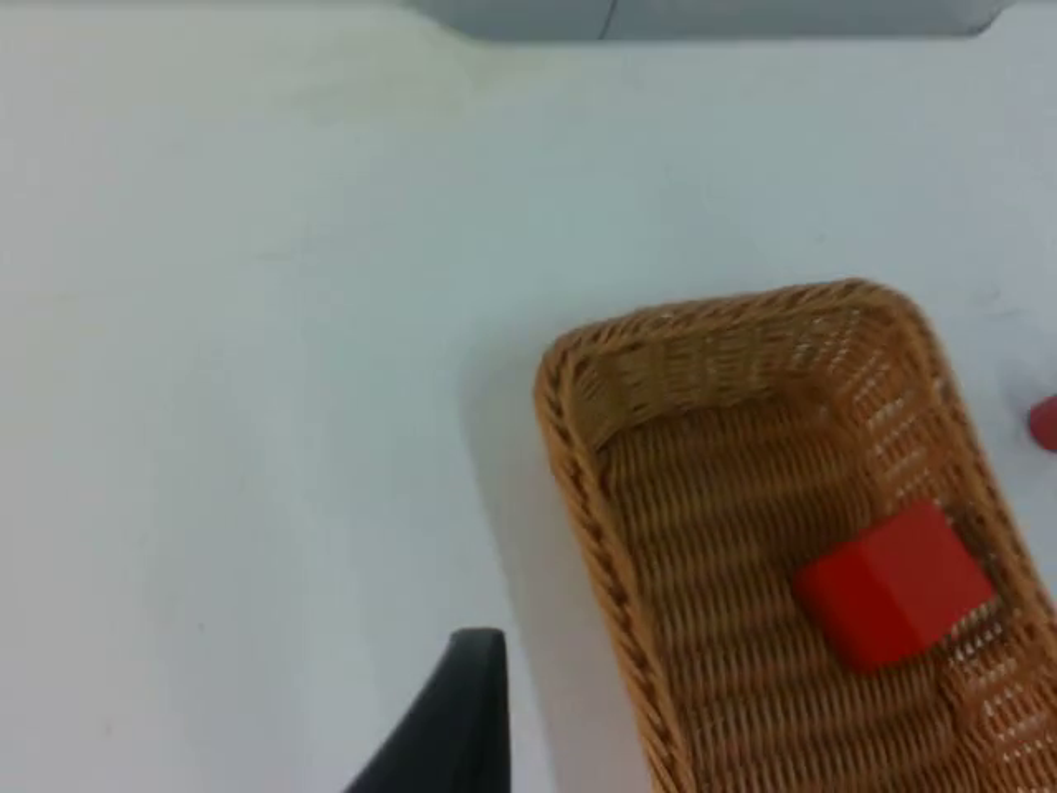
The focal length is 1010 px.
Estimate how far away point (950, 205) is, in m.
0.64
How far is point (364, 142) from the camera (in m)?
0.55
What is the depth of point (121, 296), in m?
0.47
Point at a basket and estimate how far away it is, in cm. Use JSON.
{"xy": [578, 430], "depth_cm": 45.4}
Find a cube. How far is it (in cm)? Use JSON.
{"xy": [892, 582], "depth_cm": 42.3}
